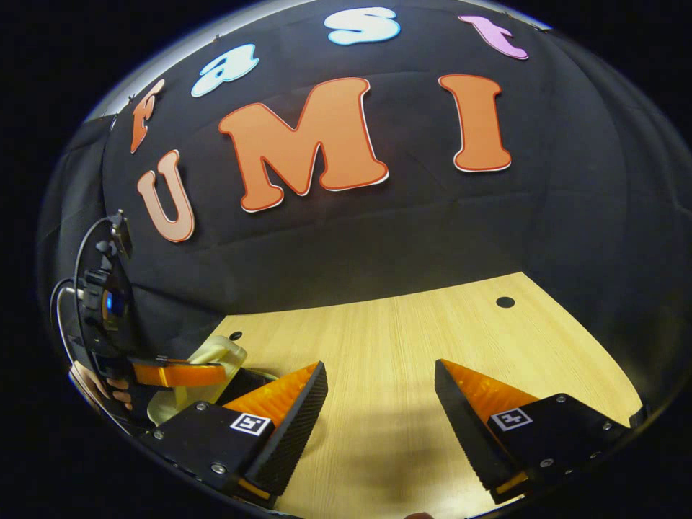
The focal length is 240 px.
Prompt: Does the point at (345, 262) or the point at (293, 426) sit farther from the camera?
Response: The point at (345, 262)

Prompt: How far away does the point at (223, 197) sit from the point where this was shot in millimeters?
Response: 517 mm

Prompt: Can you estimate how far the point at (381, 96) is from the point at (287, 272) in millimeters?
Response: 555 mm

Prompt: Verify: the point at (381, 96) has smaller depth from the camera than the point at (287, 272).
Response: Yes

